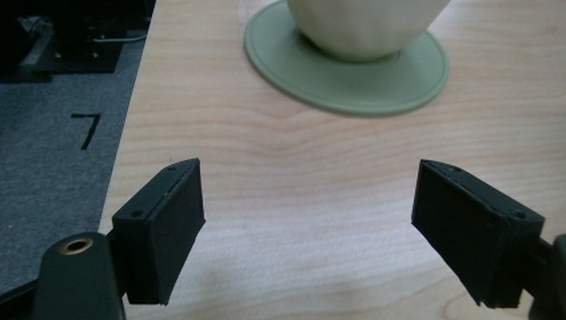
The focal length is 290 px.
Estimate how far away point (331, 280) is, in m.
0.125
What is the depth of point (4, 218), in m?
0.750
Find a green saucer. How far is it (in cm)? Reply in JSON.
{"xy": [387, 86], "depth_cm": 19.8}
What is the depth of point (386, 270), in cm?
12.9
